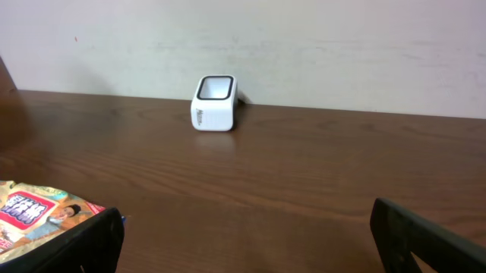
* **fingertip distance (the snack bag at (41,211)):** 32 cm.
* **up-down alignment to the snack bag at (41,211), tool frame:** Down: 13 cm.
